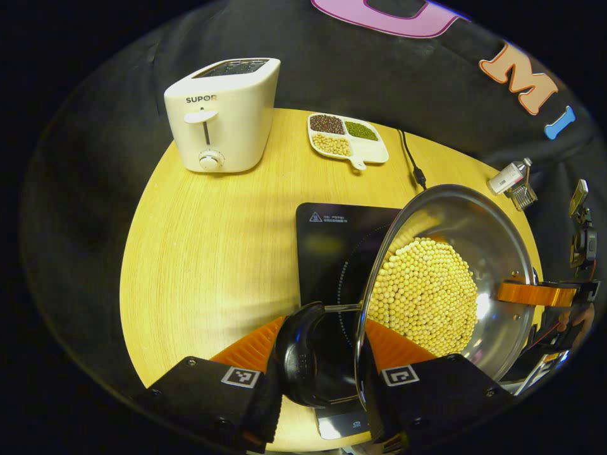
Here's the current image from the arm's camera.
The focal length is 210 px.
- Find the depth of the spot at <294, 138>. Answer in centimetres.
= 34.2
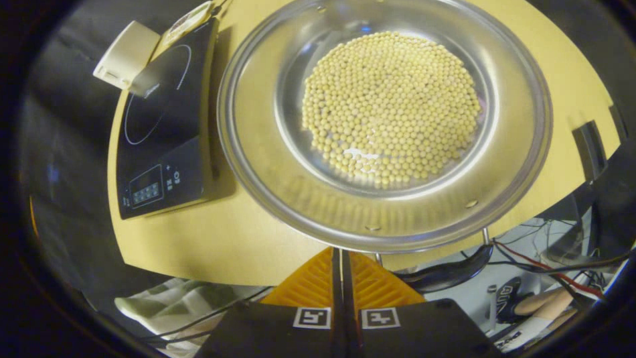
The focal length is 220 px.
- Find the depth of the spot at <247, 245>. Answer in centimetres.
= 22.8
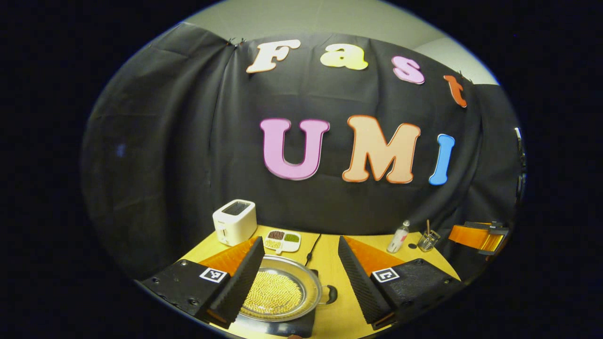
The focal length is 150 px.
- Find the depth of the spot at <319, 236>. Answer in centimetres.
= 67.7
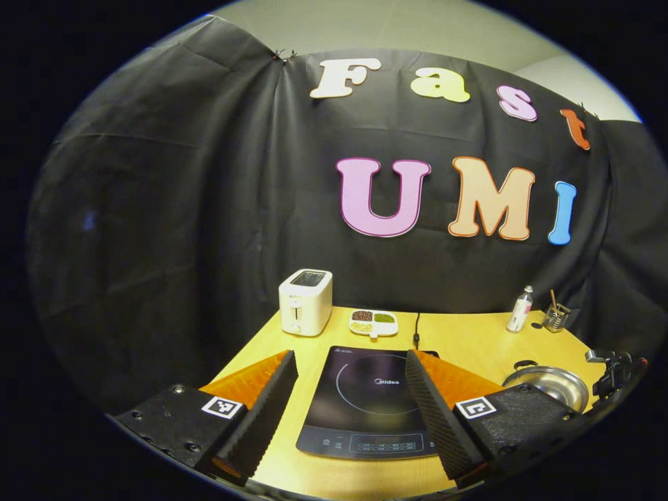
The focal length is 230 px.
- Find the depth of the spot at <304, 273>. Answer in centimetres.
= 73.5
